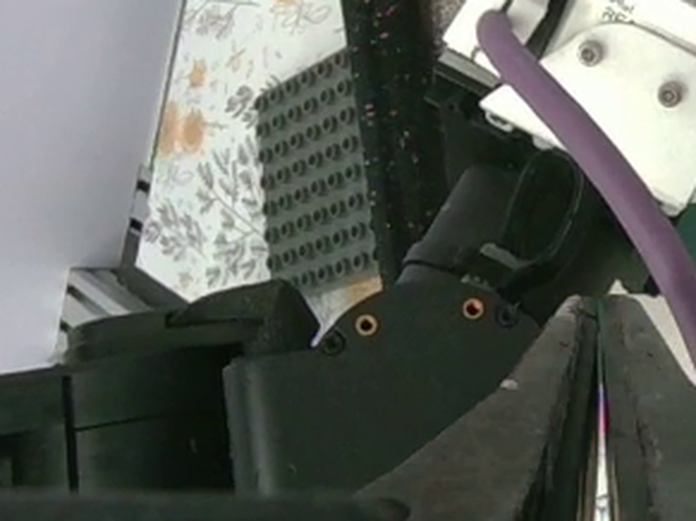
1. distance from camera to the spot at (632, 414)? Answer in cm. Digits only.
9.5
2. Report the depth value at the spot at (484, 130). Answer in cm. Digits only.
29.1
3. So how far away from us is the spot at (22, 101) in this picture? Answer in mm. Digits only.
801
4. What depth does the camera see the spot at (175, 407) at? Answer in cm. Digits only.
27.7
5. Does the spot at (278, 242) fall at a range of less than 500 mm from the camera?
no
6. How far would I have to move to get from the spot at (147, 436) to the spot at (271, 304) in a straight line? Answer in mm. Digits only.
45
